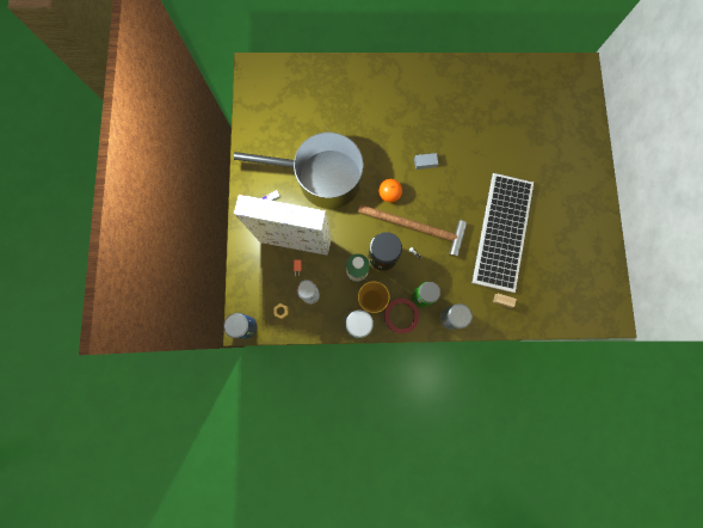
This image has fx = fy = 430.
[INFO] the point at <376, 257> depth from viewpoint: 1.18 m
[INFO] more remote of the hammer at <420, 227> and the point at <131, 431>: the point at <131, 431>
[INFO] the can at <359, 324> to the keyboard at <503, 233> dist: 0.53 m
[INFO] est. distance the hammer at <420, 227> to the point at <131, 431>: 1.74 m
[INFO] direct distance the point at <571, 221>–the point at <277, 160>: 0.92 m
[INFO] farther of the keyboard at <503, 233> and the point at <560, 505>: the point at <560, 505>
[INFO] the point at <376, 257> ↔ the point at <560, 505> distance: 1.72 m
